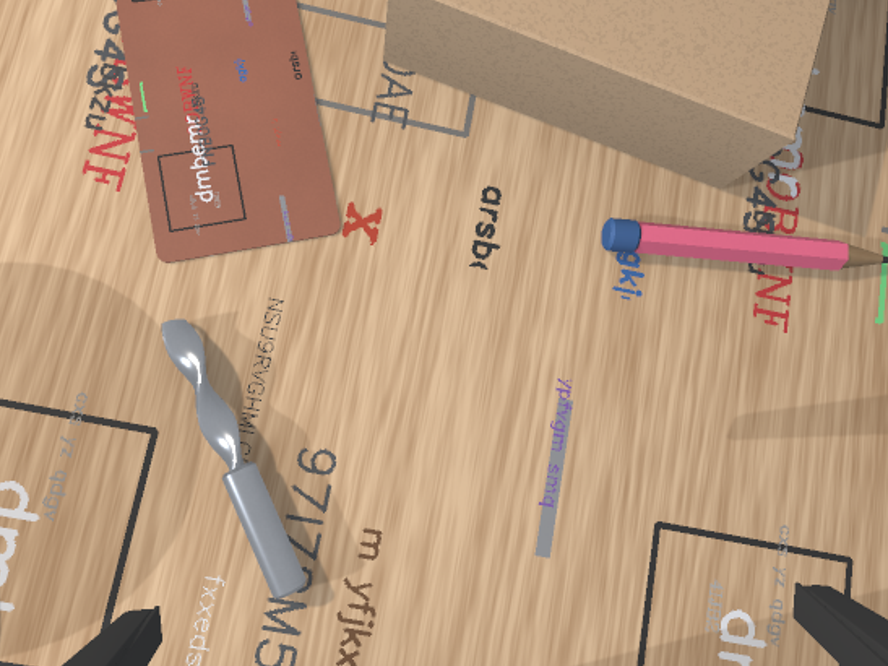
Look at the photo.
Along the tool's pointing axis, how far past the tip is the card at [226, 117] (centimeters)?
10.4cm
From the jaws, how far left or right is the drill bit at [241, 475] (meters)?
left by 0.057m
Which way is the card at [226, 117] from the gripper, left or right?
left
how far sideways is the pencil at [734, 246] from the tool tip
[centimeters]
right by 8.7cm
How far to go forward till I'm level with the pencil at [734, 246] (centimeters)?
9.6cm
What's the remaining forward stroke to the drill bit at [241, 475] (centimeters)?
6.5cm
